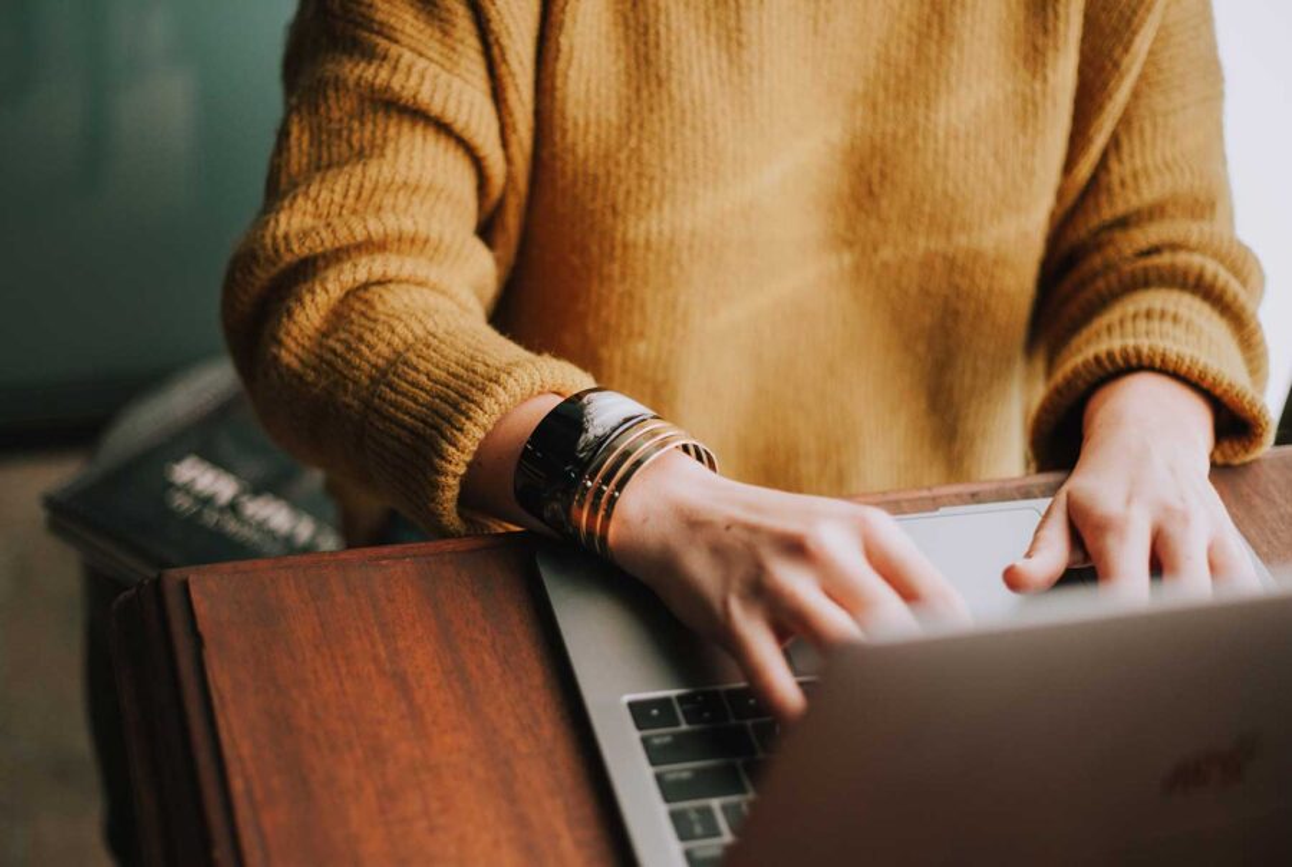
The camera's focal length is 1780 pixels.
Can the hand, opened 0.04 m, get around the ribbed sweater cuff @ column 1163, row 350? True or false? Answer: False.
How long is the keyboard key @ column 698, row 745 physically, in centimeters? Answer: It comes to about 3.7 cm.
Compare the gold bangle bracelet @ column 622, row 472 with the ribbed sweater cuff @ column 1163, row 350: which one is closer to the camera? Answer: That would be the gold bangle bracelet.
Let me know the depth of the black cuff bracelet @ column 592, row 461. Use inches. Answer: 26.1 in or so.
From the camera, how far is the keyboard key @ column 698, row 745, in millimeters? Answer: I'd estimate 589 mm.
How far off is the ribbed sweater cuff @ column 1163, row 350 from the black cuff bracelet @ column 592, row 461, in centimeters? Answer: I'd say 26.6 cm.
